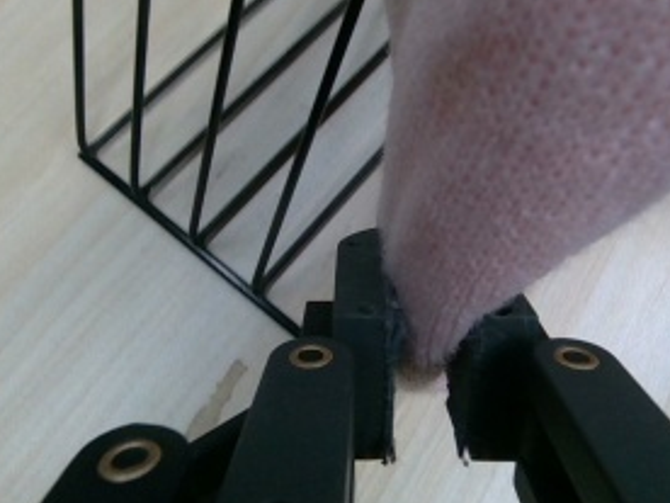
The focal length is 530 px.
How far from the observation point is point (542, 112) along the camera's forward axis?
2.31 inches

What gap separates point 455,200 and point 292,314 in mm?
145

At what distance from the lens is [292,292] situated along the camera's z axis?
0.211m

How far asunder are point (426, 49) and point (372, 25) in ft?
0.664

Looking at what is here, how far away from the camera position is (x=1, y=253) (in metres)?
0.216

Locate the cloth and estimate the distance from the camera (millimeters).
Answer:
(578, 105), 56 millimeters

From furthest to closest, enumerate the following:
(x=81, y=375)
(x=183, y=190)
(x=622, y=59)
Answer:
(x=183, y=190) > (x=81, y=375) > (x=622, y=59)

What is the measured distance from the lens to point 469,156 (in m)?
0.067

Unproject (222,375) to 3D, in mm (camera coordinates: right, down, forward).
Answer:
(-42, 46, 202)

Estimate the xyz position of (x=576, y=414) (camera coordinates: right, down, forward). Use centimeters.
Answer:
(2.8, 1.9, 5.9)

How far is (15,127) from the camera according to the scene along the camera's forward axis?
233 mm

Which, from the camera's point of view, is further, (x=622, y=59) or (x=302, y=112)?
(x=302, y=112)

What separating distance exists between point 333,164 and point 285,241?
0.134ft

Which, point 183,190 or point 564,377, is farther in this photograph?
point 183,190

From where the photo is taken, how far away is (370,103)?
0.239 metres

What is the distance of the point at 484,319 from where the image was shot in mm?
80

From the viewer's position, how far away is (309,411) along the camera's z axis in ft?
0.205

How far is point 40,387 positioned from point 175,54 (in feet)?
0.500
